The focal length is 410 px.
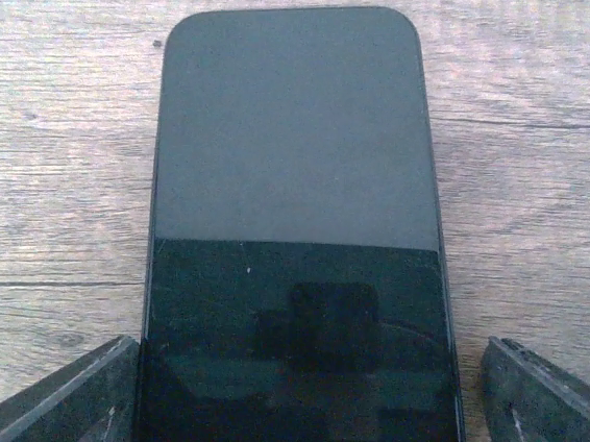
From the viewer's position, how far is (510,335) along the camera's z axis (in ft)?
0.323

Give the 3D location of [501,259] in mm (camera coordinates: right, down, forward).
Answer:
(53, 10, 103)

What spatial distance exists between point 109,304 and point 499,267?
10.0 centimetres

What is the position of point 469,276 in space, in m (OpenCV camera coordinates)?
(0.044, 0.014, 0.102)

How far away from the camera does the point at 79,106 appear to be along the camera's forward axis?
0.118 meters

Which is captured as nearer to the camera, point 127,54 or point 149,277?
point 149,277

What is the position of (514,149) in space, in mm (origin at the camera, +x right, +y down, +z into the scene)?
(60, -20, 109)

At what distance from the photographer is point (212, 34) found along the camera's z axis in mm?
107

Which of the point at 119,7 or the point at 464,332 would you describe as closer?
the point at 464,332

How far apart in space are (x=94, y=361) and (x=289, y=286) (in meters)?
0.042

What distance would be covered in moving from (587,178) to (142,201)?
0.395 ft

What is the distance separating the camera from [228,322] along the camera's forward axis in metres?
0.089

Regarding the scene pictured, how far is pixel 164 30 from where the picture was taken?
0.122 metres

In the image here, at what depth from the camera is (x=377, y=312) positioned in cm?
8.9

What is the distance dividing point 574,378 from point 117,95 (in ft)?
0.425

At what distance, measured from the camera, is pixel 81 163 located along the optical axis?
11.4cm

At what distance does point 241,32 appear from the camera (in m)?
0.107

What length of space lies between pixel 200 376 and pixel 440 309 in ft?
0.177

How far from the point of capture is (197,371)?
0.286ft
